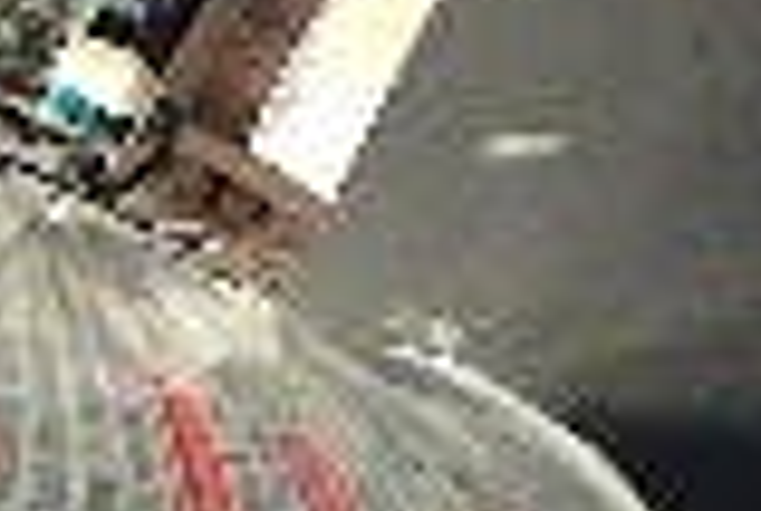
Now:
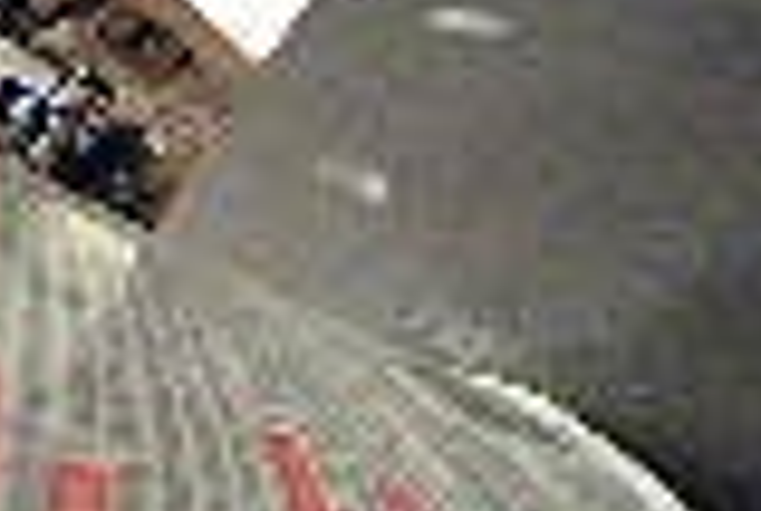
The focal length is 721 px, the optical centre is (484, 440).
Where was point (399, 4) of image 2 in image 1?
[448, 115]
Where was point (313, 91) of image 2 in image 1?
[380, 215]
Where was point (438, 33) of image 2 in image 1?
[489, 139]
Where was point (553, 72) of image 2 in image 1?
[607, 158]
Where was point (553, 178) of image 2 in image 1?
[624, 268]
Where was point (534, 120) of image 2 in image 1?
[595, 211]
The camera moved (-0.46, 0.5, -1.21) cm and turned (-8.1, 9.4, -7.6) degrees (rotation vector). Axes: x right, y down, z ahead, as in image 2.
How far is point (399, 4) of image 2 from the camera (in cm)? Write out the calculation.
Same point in image 1: (448, 115)
Lens distortion: too large to triangulate
Depth ≈ 25.5 cm
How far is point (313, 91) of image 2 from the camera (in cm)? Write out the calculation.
Same point in image 1: (380, 215)
Lens distortion: too large to triangulate
Depth ≈ 27.2 cm
